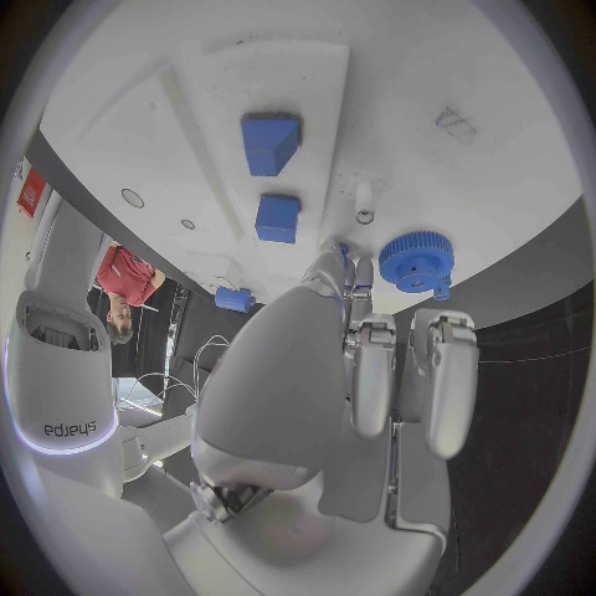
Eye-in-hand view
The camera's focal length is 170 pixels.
Question: Give a pixel on the blue gear, and its distance along the optical axis in meters.
Answer: (417, 260), 0.103 m

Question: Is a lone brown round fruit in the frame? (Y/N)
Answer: N

